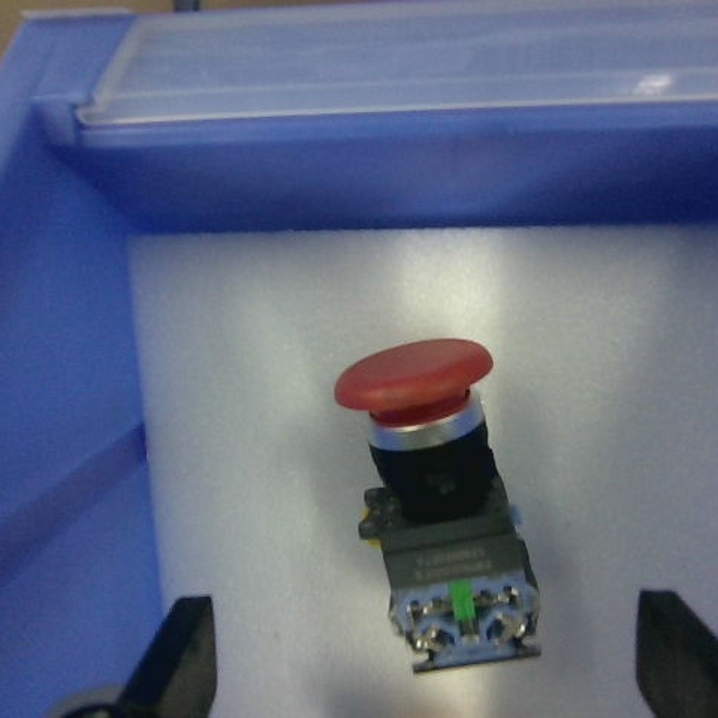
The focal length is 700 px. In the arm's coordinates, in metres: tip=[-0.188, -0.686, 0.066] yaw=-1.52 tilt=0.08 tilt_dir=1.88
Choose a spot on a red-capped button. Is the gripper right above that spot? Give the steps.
Red-capped button: pixel (434, 468)
Spot straight below the gripper: (423, 574)
Error right in the image ≈ 0.003 m
Error up in the image ≈ 0.028 m
Image right, in the arm's axes = (cos(yaw), sin(yaw)) = (cos(-1.52), sin(-1.52)) = (0.051, -0.999)
Image up, in the arm's axes = (-sin(yaw), cos(yaw)) = (0.999, 0.051)
Move = error right × image right + error up × image up = 0.003 × (0.051, -0.999) + 0.028 × (0.999, 0.051) = (0.028, -0.002) m
New position = tip + move = (-0.188, -0.686) + (0.028, -0.002) = (-0.160, -0.688) m
Length of the move = √(0.028² + (-0.002)²) = 0.028 m
Lined up (within 0.02 m)? 0.028 ≥ 0.02, so no
